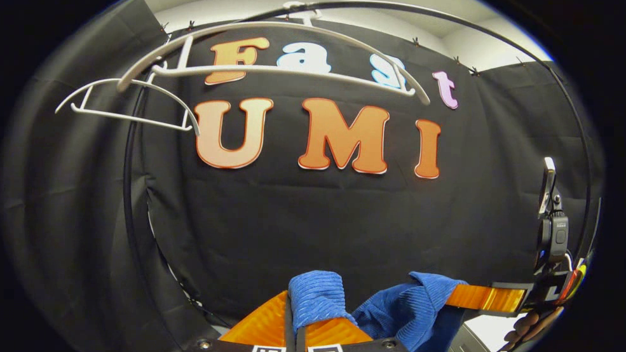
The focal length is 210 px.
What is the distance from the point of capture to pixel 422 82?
2.470 ft

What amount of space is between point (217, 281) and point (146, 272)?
0.347 m

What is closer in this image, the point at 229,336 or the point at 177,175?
the point at 229,336

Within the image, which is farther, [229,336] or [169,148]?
[169,148]

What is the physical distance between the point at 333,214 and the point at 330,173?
17.6cm

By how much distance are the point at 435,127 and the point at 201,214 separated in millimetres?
1092

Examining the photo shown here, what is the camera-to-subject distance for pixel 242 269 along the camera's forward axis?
2.456ft

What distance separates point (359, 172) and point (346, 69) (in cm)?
49.5

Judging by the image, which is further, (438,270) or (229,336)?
(438,270)

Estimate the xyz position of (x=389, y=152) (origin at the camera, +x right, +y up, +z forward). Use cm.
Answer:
(29.8, 11.0, 75.2)

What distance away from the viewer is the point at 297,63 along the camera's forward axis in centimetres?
73.1

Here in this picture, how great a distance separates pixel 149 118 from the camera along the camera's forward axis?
0.629 m

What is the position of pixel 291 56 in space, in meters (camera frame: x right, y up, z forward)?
(-0.080, 0.583, 0.726)

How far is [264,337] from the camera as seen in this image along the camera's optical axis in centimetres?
6.9

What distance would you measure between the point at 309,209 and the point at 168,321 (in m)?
0.911

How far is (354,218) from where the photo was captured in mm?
760

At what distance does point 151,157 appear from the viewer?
0.654 metres

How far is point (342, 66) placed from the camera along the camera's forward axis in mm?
738

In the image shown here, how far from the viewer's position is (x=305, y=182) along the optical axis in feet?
2.472

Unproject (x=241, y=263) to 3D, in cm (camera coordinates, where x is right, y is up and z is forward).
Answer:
(-30.0, -41.7, 74.8)

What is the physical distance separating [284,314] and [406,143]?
2.651 feet
